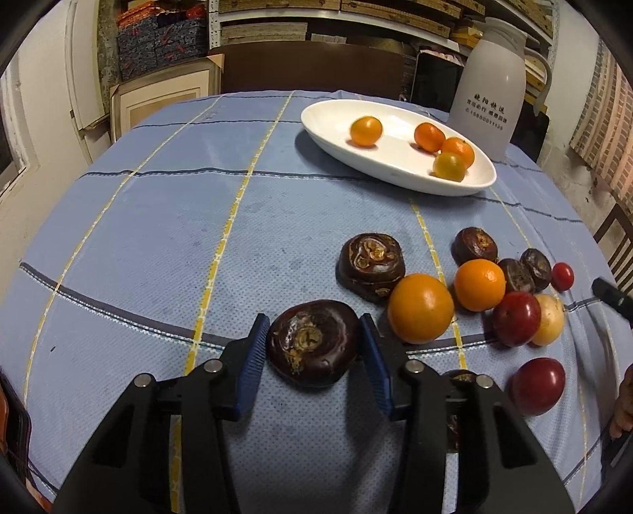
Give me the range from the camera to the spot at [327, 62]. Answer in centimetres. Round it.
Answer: Approx. 80cm.
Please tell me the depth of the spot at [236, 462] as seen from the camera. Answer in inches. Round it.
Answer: Approx. 3in.
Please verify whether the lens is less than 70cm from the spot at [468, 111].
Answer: Yes.
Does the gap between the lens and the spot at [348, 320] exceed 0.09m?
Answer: Yes.
